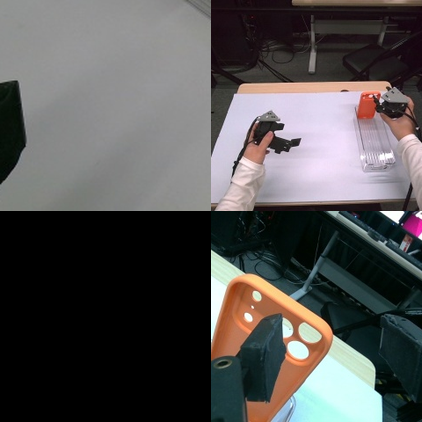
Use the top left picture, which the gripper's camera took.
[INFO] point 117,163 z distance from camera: 0.228 meters.
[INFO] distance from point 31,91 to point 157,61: 0.129 meters.
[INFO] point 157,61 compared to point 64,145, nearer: Point 64,145.
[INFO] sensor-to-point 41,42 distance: 0.279 meters.
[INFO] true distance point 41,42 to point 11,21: 0.041 meters.
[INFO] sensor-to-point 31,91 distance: 0.251 meters.
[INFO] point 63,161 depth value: 0.224 meters.
